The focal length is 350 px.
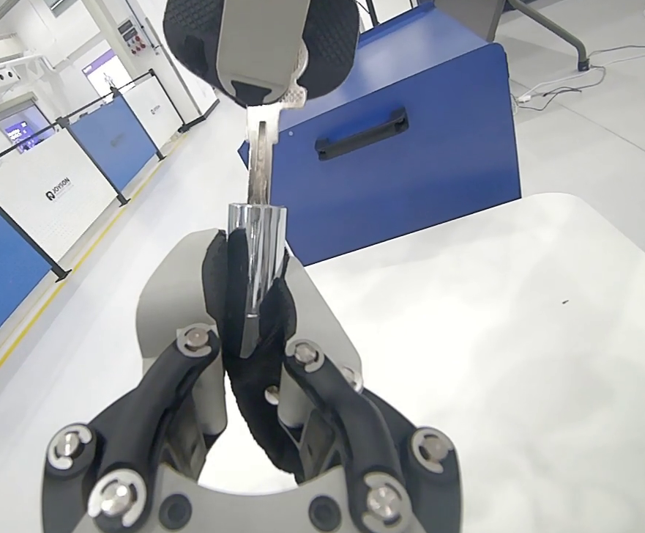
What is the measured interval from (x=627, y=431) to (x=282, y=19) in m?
0.391

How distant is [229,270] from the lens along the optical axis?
11.2cm

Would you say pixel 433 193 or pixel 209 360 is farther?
pixel 433 193

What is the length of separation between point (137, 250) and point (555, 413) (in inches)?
115.70

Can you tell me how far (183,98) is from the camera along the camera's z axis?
5.334 metres

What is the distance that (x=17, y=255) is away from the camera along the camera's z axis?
275.9 centimetres

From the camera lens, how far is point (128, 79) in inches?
194.23

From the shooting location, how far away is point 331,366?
0.089 metres

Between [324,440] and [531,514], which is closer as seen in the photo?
[324,440]

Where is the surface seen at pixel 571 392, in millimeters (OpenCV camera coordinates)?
(223, 113, 348)

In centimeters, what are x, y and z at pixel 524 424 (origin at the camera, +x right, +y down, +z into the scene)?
(17.9, 14.1, 34.1)

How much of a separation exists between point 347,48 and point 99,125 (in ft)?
16.498

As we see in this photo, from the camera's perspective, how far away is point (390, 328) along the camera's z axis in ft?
1.563

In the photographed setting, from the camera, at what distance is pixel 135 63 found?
4.820 m

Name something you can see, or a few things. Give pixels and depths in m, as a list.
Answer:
- lock (258, 239): 0.110 m
- silver key (261, 155): 0.111 m
- white table (537, 349): 0.392 m
- blue cabinet (420, 137): 0.567 m

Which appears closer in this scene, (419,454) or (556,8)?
(419,454)

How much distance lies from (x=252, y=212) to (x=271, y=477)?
0.362 m

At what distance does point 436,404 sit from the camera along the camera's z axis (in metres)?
0.382
